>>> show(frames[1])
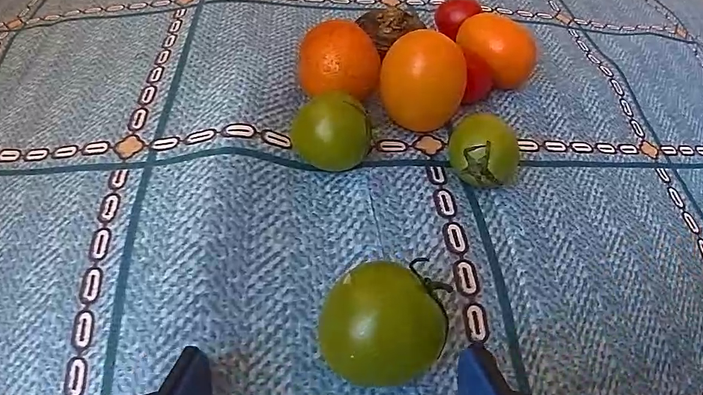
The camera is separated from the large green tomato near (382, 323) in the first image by 4.4 inches.
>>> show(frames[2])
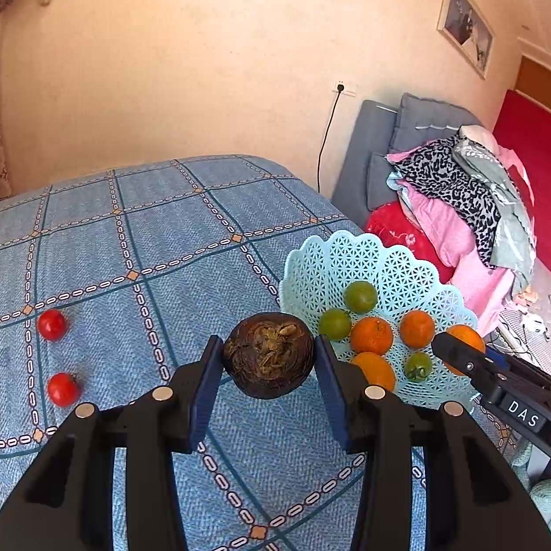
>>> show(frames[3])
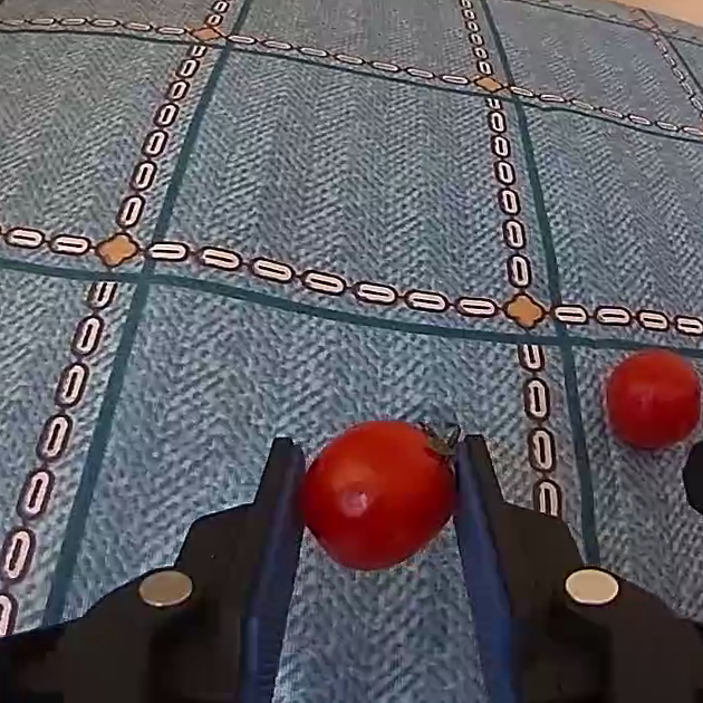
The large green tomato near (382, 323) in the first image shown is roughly 1.4 inches across.
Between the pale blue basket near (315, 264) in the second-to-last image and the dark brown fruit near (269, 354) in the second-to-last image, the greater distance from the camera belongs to the pale blue basket.
